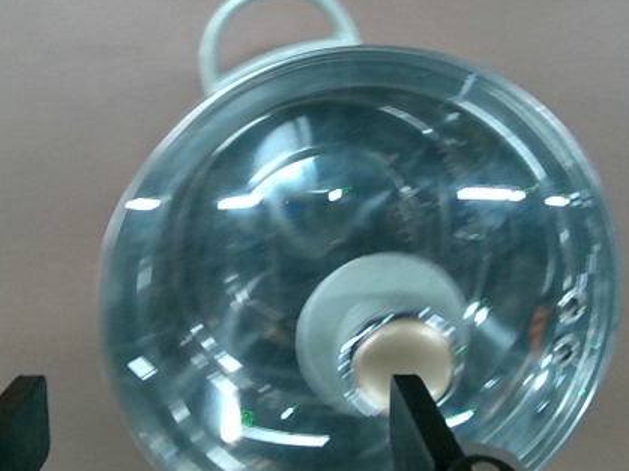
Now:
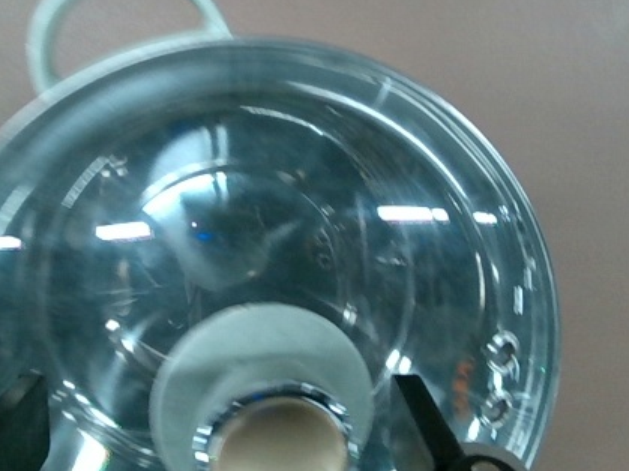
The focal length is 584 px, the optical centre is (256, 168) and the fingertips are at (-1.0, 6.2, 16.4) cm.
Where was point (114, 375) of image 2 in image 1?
[233, 327]
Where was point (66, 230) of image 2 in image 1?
[197, 203]
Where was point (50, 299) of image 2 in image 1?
[183, 262]
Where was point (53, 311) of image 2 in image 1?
[186, 272]
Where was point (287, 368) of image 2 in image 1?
[406, 298]
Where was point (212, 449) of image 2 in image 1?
[355, 355]
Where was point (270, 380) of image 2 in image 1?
[395, 307]
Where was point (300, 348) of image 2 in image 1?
[414, 285]
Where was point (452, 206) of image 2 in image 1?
[527, 188]
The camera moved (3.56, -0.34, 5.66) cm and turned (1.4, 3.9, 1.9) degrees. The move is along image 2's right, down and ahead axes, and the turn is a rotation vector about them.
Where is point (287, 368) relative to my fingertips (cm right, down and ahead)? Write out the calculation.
Match in image 1: (406, 298)
Lens distortion: small
Without the rotation = (406, 298) rotated by (-1.4, -3.9, -1.9) degrees = (369, 307)
Parallax in x = 369 - 287 = 82 px
Pixels from centre = 369 - 256 = 113 px
Depth = (focal length · move right - pixels from centre · move ahead) / parallax = (584 · 3.56 - 113 · 5.66) / 82 = (2079.04 - 639.58) / 82 = 1439.46 / 82 = 17.6 cm
Right of the camera = (x - centre x) · depth / focal length = (287 - 256) · 17.6 / 584 = 0.9 cm
Down from the camera = (y - centre y) · depth / focal length = (368 - 168) · 17.6 / 584 = 6.0 cm
From the fingertips = (right, down, depth) - fingertips = (0.9, 6.0, 17.6) - (-1.0, 6.2, 16.4) = (1.9, -0.2, 1.2) cm
Would closing now pinch that exact spot? maybe
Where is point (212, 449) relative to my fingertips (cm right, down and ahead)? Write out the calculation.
Match in image 1: (355, 355)
Lens distortion: small
Without the rotation = (355, 355) rotated by (-1.4, -3.9, -1.9) degrees = (321, 366)
Parallax in x = 321 - 212 = 109 px
Pixels from centre = 321 - 256 = 65 px
Depth = (focal length · move right - pixels from centre · move ahead) / parallax = (584 · 3.56 - 65 · 5.66) / 109 = (2079.04 - 367.9) / 109 = 1711.14 / 109 = 15.7 cm
Right of the camera = (x - centre x) · depth / focal length = (212 - 256) · 15.7 / 584 = -1.2 cm
Down from the camera = (y - centre y) · depth / focal length = (449 - 168) · 15.7 / 584 = 7.6 cm
From the fingertips = (right, down, depth) - fingertips = (-1.2, 7.6, 15.7) - (-1.0, 6.2, 16.4) = (-0.2, 1.4, -0.7) cm
Would closing now pinch that exact spot? maybe
